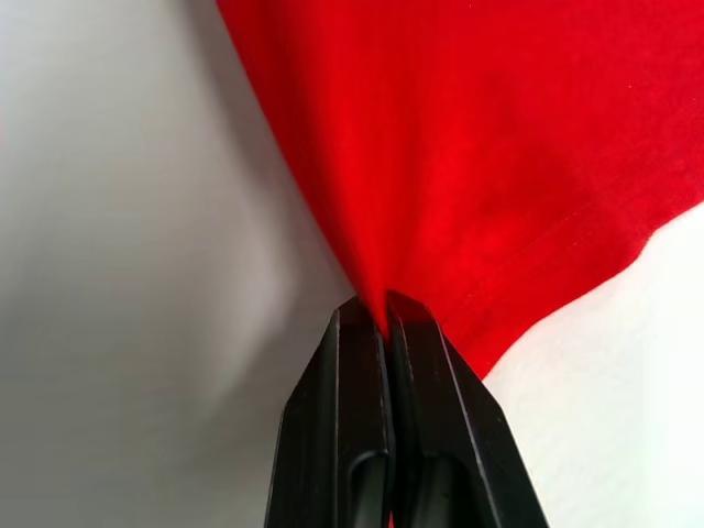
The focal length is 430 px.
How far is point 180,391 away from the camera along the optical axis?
81 mm

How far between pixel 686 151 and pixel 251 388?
135 millimetres

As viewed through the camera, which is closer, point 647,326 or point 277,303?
point 277,303

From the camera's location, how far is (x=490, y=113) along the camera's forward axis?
108 mm

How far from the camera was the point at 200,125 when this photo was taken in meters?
0.09

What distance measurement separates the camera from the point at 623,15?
0.397 feet

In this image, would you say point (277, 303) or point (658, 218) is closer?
point (277, 303)

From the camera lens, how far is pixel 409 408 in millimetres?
62

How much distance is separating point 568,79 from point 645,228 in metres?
0.05

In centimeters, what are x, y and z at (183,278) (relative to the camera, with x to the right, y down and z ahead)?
(-3.2, 0.3, 8.3)

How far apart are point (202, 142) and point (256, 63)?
0.02 metres

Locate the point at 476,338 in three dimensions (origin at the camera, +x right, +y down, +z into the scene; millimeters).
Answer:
(30, 18, 104)

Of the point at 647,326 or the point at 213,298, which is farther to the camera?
the point at 647,326

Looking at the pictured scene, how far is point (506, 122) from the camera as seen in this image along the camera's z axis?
4.32 inches

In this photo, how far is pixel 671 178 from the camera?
0.12m

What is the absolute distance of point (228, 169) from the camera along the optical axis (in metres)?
0.09

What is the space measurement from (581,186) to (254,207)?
8.4cm

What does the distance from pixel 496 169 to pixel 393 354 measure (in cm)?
6.0

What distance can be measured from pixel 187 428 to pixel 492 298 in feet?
0.24

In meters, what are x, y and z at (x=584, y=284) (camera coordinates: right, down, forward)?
(0.061, 0.006, 0.114)

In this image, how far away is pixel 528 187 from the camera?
0.11 metres
